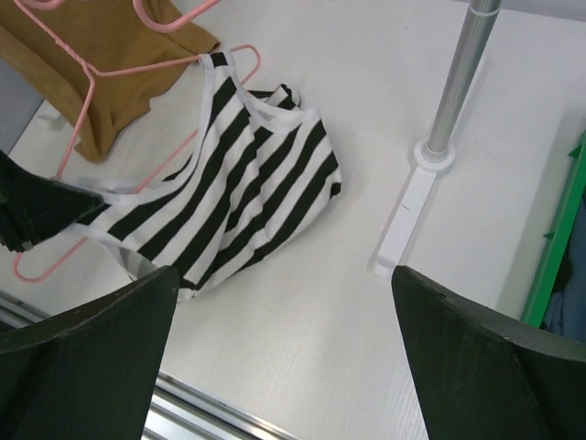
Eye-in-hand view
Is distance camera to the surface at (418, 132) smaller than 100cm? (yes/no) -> Yes.
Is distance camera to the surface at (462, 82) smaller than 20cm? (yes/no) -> No.
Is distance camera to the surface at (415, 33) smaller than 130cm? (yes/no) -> Yes.
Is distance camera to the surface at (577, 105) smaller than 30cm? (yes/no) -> No.
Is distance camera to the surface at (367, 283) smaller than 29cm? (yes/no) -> No.
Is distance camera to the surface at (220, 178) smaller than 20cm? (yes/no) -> No.
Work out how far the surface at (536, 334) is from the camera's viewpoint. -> 8.1cm.
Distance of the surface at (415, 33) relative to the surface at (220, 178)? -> 41.1cm.
